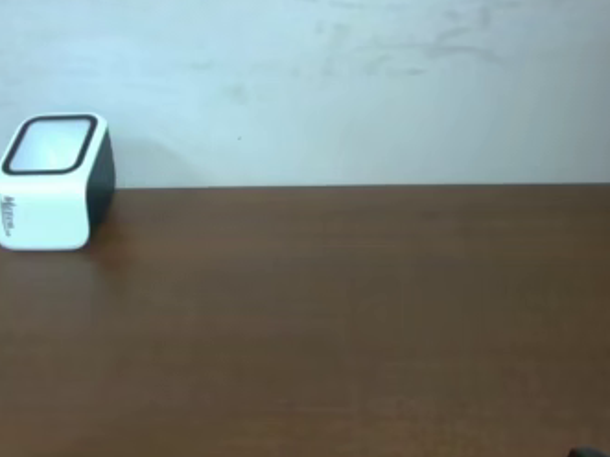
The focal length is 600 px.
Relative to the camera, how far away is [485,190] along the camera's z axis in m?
0.62

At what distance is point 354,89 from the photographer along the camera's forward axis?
1.942 feet

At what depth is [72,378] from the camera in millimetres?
364

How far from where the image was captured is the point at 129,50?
22.78 inches

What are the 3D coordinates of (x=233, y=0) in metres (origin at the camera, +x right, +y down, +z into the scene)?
(-0.067, -0.209, 0.557)

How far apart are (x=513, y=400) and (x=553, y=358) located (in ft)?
0.17

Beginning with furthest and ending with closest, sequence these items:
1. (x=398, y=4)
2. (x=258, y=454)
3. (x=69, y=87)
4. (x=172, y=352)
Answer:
1. (x=69, y=87)
2. (x=398, y=4)
3. (x=172, y=352)
4. (x=258, y=454)

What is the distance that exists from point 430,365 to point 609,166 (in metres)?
0.36

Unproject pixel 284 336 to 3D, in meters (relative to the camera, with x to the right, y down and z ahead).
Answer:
(-0.014, 0.073, 0.403)

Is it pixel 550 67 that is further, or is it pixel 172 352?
pixel 550 67

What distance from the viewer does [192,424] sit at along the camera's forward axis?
32.8 cm

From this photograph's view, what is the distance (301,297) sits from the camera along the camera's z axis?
44.6cm

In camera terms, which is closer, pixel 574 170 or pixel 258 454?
pixel 258 454

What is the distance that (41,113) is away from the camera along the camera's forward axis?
60.7cm

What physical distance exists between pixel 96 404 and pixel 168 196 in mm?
309

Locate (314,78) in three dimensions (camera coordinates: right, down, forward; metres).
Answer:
(0.007, -0.144, 0.588)

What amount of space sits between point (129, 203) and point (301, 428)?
35.9 centimetres

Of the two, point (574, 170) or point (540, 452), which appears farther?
point (574, 170)

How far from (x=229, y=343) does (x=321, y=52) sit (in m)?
0.31

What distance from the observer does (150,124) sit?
61.0cm

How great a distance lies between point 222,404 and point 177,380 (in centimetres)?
3.7

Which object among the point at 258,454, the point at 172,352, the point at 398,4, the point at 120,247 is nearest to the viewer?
the point at 258,454

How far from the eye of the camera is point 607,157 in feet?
2.02
